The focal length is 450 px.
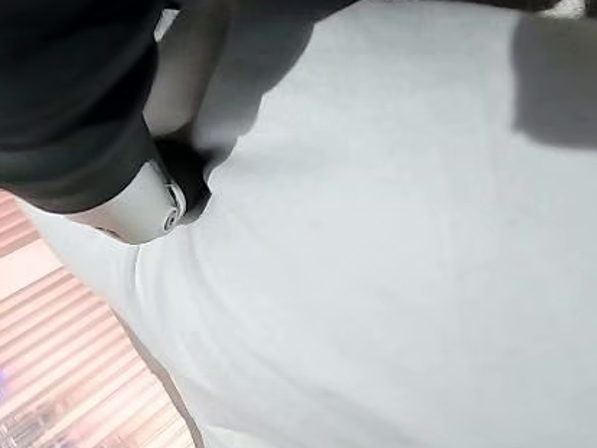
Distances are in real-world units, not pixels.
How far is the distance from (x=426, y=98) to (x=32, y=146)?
7.1 centimetres

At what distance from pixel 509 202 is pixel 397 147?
0.071ft

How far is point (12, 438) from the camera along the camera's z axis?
0.971 m

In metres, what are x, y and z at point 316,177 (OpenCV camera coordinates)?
(0.003, -0.009, 0.095)

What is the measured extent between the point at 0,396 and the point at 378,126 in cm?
122.7

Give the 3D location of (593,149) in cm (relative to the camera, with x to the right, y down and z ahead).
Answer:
(5.2, -1.3, 9.5)

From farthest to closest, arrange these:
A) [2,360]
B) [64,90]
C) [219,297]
[2,360] → [219,297] → [64,90]

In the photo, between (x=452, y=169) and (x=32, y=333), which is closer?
(x=452, y=169)

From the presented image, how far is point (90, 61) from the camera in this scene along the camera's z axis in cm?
5.8

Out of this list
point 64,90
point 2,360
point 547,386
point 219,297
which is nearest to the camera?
point 64,90

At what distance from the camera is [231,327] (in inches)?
4.38

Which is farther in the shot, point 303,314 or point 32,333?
point 32,333

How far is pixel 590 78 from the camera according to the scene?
0.335ft

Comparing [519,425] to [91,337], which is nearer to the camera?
[519,425]

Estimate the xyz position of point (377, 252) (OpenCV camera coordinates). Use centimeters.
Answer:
(1.5, 0.6, 9.4)

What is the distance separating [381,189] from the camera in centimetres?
9.3

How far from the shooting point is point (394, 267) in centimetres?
9.3

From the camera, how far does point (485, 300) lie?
3.57 inches

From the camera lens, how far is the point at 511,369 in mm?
91

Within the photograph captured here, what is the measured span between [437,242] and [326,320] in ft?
0.090

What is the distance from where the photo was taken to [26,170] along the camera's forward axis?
0.066m

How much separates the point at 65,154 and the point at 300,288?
5.5cm
